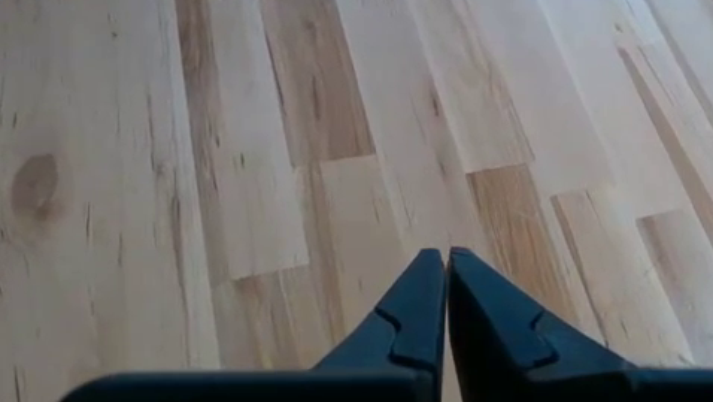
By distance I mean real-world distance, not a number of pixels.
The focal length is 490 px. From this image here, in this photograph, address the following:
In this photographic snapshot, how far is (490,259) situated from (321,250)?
0.273ft

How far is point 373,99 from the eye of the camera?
26.2 cm

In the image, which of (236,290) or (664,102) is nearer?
(236,290)

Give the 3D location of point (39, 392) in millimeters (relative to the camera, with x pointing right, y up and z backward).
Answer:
(-119, -72, -195)

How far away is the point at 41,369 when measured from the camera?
0.20 m

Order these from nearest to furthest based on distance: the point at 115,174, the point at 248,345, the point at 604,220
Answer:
1. the point at 248,345
2. the point at 115,174
3. the point at 604,220

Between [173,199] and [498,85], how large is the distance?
186 millimetres

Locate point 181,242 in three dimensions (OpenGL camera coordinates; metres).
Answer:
(-0.077, -0.018, -0.222)

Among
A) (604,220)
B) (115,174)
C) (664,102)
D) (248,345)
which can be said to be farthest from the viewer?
(664,102)

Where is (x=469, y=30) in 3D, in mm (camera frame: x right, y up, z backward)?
(70, 105, -289)

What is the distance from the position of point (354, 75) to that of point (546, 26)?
136 millimetres

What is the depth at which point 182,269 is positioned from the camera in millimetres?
217

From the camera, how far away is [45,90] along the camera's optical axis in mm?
240

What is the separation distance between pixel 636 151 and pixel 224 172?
0.23 m

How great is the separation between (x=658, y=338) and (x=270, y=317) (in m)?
0.19

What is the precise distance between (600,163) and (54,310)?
0.28m

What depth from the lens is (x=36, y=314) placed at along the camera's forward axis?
0.20 metres

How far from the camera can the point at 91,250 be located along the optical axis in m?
0.22

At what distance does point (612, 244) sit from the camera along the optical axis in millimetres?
247

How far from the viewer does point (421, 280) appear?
0.09 metres

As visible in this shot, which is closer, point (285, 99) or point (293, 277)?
point (293, 277)

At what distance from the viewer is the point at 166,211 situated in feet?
0.74

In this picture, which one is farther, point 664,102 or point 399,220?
point 664,102
